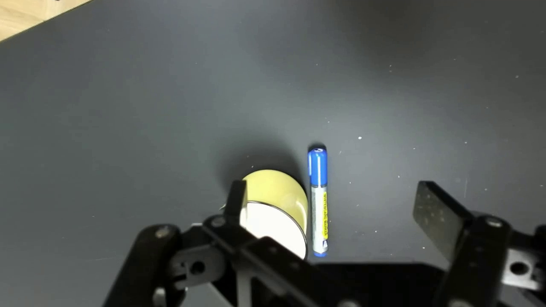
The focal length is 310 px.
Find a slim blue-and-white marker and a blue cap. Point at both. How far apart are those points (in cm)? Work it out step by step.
Slim blue-and-white marker: at (319, 202), depth ≈ 34.8 cm
Blue cap: at (318, 169), depth ≈ 33.6 cm
Offset across the image ≈ 3.8 cm
Depth offset = 34.8 − 33.6 = 1.2 cm
Total distance = √(offset across the image² + depth offset²) = √(3.8² + 1.2²) = 4.0 cm
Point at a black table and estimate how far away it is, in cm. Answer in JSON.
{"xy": [140, 106], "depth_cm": 35.1}
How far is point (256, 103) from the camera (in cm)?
33.1
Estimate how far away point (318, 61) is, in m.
0.306
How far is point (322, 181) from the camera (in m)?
0.340
